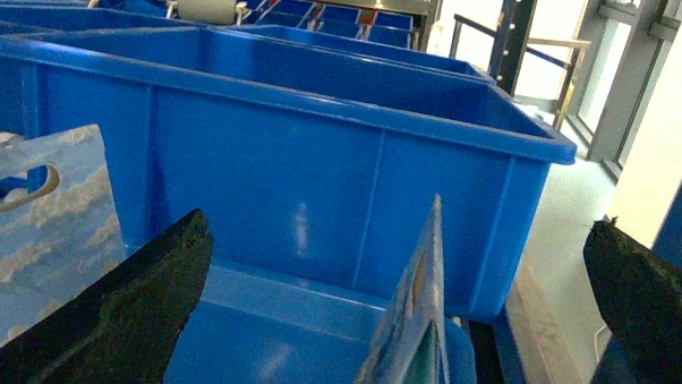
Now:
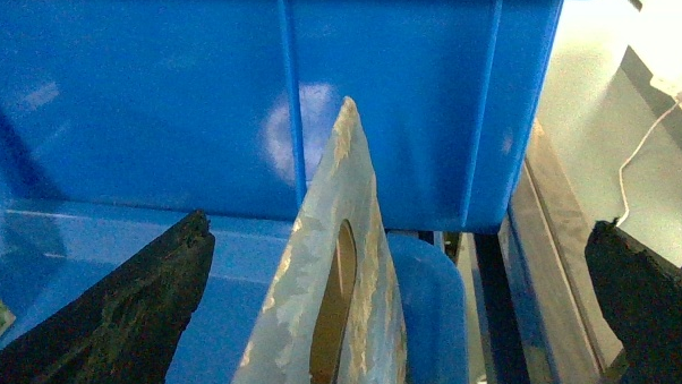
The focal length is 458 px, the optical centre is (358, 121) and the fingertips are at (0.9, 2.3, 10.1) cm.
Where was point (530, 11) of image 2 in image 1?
[530, 167]
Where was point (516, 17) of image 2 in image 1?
[520, 169]
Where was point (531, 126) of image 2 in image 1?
[523, 250]
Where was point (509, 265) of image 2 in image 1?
[502, 348]
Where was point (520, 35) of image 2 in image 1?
[522, 182]
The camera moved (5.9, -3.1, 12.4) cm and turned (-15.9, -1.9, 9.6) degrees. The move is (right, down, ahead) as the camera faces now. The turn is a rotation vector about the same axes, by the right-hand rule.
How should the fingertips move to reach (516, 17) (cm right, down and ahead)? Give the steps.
Same point in image 1: (520, 169)
Lens distortion: small, but there's too little parallax to triangulate reliably
Depth by eye ≈ 20.9 cm
Right of the camera = (x - centre x) * depth / focal length = (516 - 358) * 20.9 / 458 = 7.2 cm
Down from the camera = (y - centre y) * depth / focal length = (17 - 121) * 20.9 / 458 = -4.7 cm
From the fingertips = (right, down, depth) - fingertips = (7.2, -4.7, 20.9) - (0.9, 2.3, 10.1) = (6.3, -7.0, 10.8) cm
Would the fingertips close on that exact spot? no
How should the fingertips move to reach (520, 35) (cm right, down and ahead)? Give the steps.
Same point in image 1: (522, 182)
Lens distortion: small, but there's too little parallax to triangulate reliably
Depth by eye ≈ 21.3 cm
Right of the camera = (x - centre x) * depth / focal length = (520 - 358) * 21.3 / 458 = 7.5 cm
Down from the camera = (y - centre y) * depth / focal length = (35 - 121) * 21.3 / 458 = -4.0 cm
From the fingertips = (right, down, depth) - fingertips = (7.5, -4.0, 21.3) - (0.9, 2.3, 10.1) = (6.6, -6.3, 11.2) cm
Would the fingertips close on that exact spot? no
